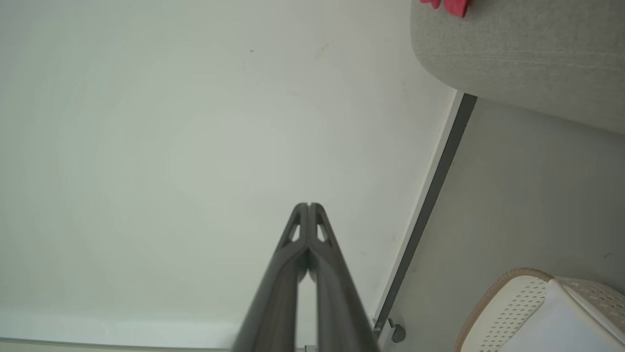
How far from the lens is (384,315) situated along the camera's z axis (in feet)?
3.485

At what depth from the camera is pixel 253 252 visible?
85.3 cm

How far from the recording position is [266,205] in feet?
2.492

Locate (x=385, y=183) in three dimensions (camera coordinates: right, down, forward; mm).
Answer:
(234, -36, 748)

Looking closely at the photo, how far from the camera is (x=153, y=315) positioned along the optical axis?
3.226 feet

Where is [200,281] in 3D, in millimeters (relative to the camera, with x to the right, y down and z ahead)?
(-424, 333, 907)

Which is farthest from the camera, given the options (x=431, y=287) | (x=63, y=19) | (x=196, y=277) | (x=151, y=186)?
(x=196, y=277)

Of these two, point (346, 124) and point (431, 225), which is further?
point (431, 225)

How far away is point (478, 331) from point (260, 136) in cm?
65.8

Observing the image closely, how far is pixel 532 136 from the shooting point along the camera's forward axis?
48.1cm

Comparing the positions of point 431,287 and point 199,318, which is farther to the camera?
point 199,318

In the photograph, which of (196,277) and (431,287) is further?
(196,277)

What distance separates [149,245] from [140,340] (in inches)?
24.08

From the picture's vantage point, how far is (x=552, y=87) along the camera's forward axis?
0.581ft

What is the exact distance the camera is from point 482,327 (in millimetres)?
436

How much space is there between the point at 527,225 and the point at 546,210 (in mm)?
50

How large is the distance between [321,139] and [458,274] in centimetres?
55.4

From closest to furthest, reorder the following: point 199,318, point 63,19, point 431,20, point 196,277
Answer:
point 431,20
point 63,19
point 196,277
point 199,318

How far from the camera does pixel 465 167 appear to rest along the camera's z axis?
2.205 feet

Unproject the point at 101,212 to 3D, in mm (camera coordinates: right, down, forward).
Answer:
(-654, 54, 723)

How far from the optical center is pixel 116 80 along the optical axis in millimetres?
553

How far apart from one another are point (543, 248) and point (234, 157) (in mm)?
743

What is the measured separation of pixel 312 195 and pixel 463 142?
1.540 ft
